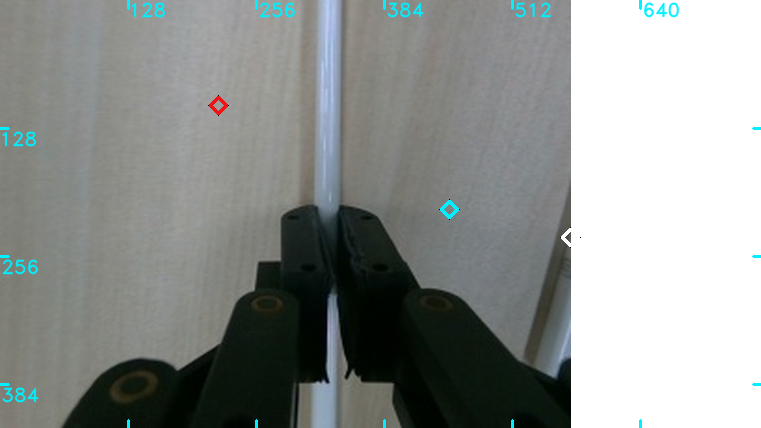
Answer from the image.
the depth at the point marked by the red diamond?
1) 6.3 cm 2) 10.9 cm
2)

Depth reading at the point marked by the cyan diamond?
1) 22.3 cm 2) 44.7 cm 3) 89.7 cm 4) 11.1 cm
4)

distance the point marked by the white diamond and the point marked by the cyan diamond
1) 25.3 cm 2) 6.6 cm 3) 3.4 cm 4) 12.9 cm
3)

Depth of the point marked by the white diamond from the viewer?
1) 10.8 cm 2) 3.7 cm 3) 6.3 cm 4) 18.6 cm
1)

